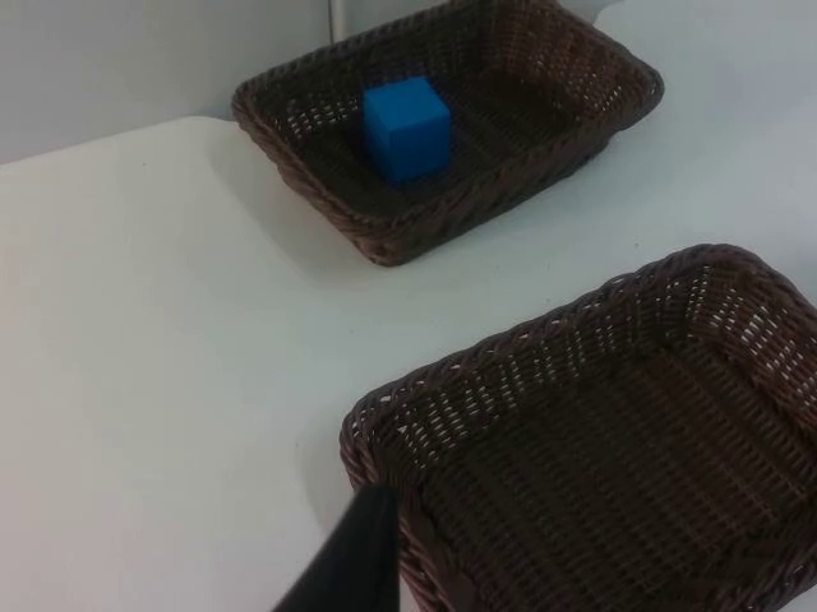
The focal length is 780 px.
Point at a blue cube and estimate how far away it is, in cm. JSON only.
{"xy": [406, 120], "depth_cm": 56.2}
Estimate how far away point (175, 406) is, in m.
0.492
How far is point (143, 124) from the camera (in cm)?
65.1
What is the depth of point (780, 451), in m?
0.473
